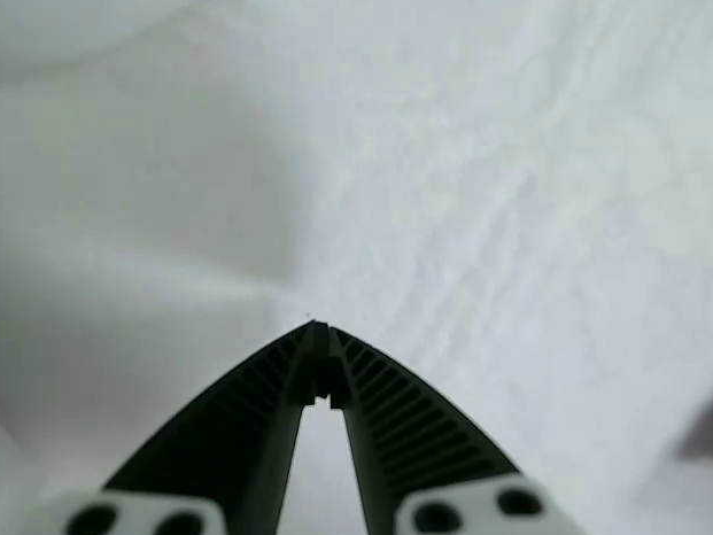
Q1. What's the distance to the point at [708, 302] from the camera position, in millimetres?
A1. About 138 mm.

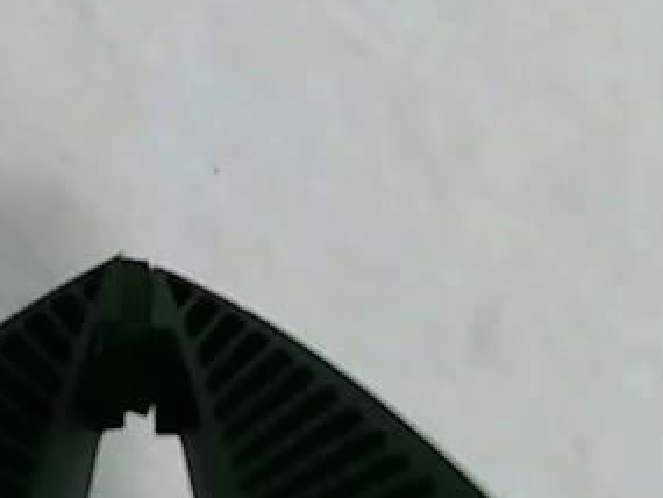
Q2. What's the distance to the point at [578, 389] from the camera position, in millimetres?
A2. About 152 mm.

